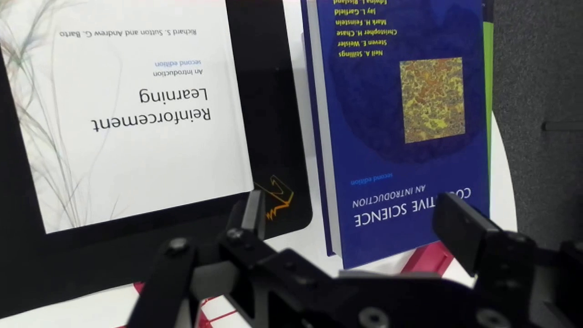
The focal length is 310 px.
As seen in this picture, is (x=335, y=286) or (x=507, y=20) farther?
(x=507, y=20)

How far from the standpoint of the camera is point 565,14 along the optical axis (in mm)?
1717

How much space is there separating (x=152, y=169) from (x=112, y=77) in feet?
0.286

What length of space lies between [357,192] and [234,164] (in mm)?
125

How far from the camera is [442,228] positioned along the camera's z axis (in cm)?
15.3

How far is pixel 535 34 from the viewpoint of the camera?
163.8 centimetres

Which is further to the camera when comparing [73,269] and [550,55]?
[550,55]

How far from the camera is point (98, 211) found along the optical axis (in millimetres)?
276

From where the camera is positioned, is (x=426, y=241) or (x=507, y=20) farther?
(x=507, y=20)

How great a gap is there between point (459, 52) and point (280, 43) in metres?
0.189

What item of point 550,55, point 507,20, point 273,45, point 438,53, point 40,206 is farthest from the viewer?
point 550,55

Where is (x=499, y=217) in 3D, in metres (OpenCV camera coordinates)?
(0.364, 0.092, 0.533)

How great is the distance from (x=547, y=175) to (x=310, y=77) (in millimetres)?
2076

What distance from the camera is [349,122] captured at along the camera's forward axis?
0.267 meters

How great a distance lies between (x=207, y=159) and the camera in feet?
1.008

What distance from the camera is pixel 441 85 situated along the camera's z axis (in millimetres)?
298

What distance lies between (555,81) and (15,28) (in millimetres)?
2291

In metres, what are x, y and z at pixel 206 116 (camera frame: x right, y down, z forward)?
(-0.079, -0.046, 0.304)

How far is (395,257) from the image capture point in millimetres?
468

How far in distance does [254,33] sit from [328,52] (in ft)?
0.439

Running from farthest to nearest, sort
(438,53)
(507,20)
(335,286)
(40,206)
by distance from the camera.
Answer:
1. (507,20)
2. (438,53)
3. (40,206)
4. (335,286)

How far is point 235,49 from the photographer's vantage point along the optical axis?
0.348m

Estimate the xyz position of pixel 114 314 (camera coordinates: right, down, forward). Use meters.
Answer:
(-0.182, 0.159, 0.328)
